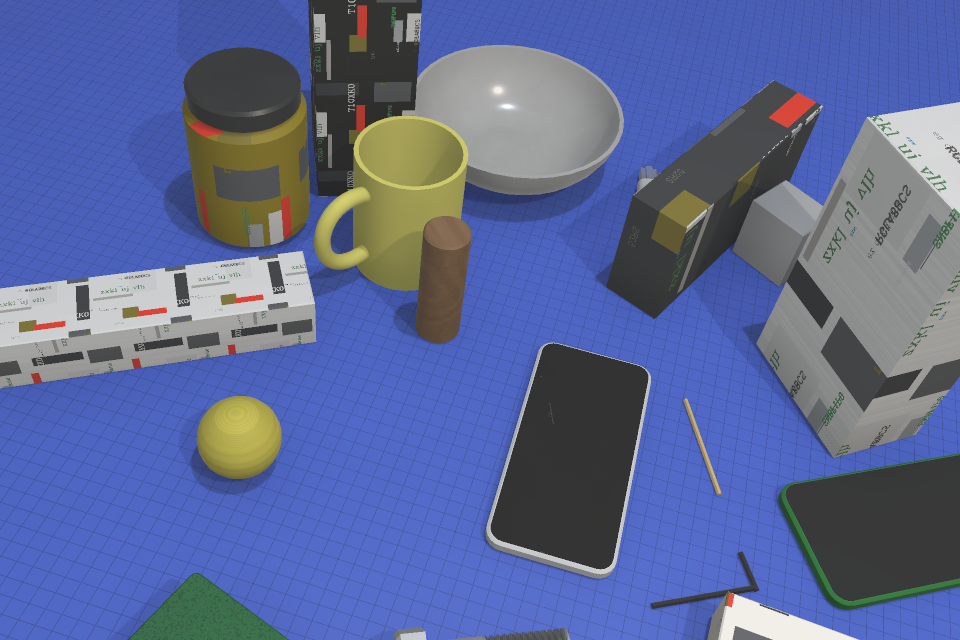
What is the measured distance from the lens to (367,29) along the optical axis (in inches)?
23.64

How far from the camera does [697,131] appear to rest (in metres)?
0.790

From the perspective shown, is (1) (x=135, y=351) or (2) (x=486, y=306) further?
(2) (x=486, y=306)

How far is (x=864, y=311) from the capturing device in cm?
54.0

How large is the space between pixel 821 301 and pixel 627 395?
0.407 ft

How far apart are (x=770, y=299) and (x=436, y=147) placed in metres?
0.247

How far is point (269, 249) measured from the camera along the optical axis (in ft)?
2.156

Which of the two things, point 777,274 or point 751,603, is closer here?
point 751,603

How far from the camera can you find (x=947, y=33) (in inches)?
36.54

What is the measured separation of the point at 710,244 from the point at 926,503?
0.673ft

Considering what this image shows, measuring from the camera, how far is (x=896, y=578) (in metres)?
0.534

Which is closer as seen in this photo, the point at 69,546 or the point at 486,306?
the point at 69,546

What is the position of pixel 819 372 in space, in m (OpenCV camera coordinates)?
(0.201, 0.031, 0.588)

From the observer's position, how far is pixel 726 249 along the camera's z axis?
2.297 ft

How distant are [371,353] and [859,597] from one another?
0.306 meters

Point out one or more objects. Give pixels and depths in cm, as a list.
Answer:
- mug [395,206]: 59.1 cm
- block [777,230]: 66.0 cm

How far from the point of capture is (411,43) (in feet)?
2.012

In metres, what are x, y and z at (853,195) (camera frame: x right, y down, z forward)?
(0.199, -0.066, 0.530)
